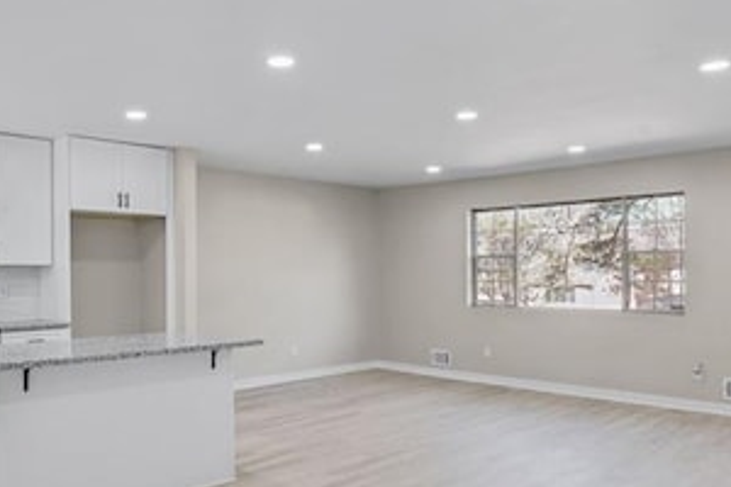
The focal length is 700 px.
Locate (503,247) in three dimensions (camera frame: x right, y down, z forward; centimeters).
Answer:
(153, 6, 811)

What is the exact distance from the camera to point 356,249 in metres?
8.87

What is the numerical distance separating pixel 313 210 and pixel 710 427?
460 centimetres

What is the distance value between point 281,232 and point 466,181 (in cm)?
224

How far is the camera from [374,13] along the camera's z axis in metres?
3.04

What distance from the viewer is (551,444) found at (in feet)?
17.1

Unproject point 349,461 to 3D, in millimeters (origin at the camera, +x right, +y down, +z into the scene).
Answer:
(-120, 1475, 4647)

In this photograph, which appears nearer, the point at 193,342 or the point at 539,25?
the point at 539,25

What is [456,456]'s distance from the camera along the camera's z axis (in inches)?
190

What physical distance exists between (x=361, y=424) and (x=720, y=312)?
337 centimetres

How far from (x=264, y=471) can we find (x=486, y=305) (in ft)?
14.2

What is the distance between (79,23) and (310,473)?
2.92 metres

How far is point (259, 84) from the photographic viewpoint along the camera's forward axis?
4.11 meters

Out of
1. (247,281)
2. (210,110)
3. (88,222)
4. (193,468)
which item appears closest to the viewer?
(193,468)

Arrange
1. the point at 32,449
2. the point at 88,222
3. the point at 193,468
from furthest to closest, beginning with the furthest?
the point at 88,222 → the point at 193,468 → the point at 32,449

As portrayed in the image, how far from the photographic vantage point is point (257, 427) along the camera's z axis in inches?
221

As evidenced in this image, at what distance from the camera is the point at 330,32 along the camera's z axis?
3268 mm

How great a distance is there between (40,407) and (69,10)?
189 cm

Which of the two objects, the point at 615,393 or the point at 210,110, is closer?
the point at 210,110

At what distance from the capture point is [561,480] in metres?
4.33

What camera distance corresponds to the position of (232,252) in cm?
744

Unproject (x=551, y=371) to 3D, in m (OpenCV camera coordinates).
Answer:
(1.94, 1.37, 7.54)

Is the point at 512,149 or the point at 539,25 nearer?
the point at 539,25
